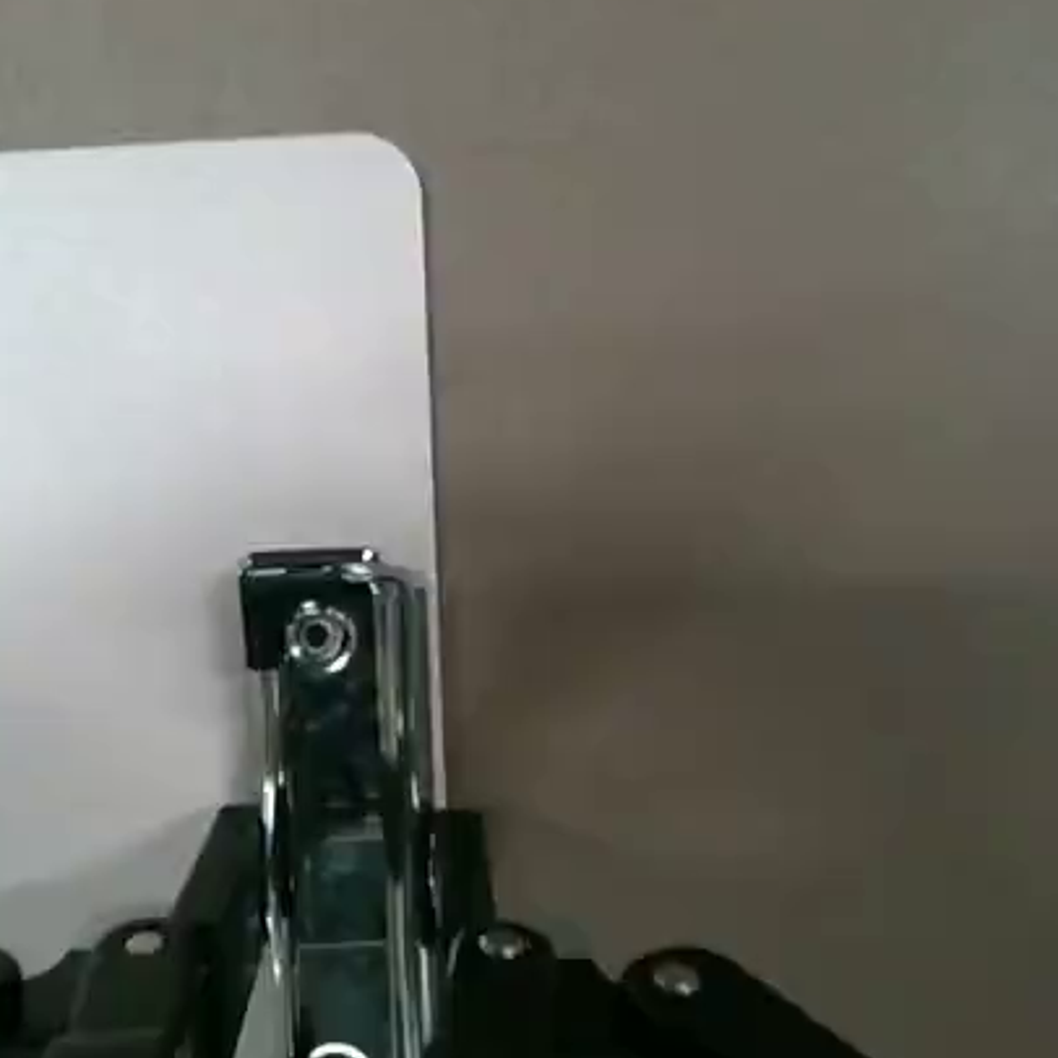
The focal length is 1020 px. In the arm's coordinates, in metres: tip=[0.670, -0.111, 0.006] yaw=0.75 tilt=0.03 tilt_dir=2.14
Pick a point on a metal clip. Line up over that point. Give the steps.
Metal clip: pixel (340, 741)
Spot straight below the gripper: (354, 863)
Error right in the picture: about -0.001 m
Error up in the picture: about 0.023 m
Picture right, in the arm's axes = (cos(yaw), sin(yaw)) = (cos(0.75), sin(0.75)) = (0.732, 0.682)
Picture up, in the arm's axes = (-sin(yaw), cos(yaw)) = (-0.682, 0.732)
Move = error right * picture right + error up * picture up = -0.001 * (0.732, 0.682) + 0.023 * (-0.682, 0.732) = (-0.016, 0.016) m
Target = tip + move = (0.670, -0.111) + (-0.016, 0.016) = (0.654, -0.095) m
Length of the move = sqrt((-0.016)^2 + 0.016^2) = 0.023 m
Lined up to begin with (within 0.02 m)? 0.023 >= 0.02, so no
